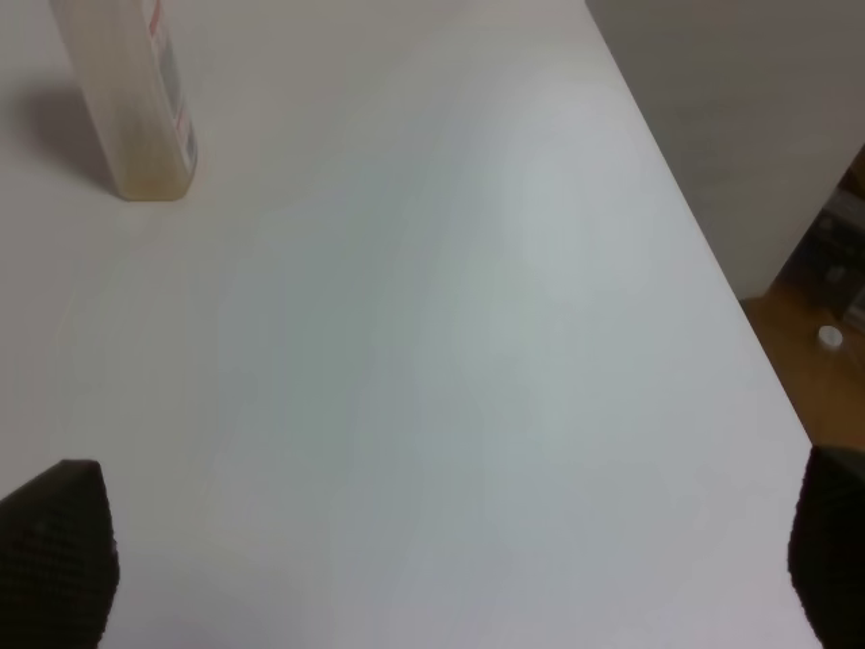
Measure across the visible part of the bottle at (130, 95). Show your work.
True span: about 5.2 cm
Edge pixels: (87, 106), (180, 83)
Apparent span = sqrt((180 - 87)^2 + (106 - 83)^2) = 96 px
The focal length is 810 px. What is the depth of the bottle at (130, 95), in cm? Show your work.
Distance from the camera = focal length * true span / apparent span = 810 * 5.2 / 96 = 43.9 cm
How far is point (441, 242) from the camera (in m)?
0.469
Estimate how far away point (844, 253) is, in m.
1.548
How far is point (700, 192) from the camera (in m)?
1.241
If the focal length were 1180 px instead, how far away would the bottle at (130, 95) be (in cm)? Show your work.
Distance from the camera = focal length * true span / apparent span = 1180 * 5.2 / 96 = 63.9 cm
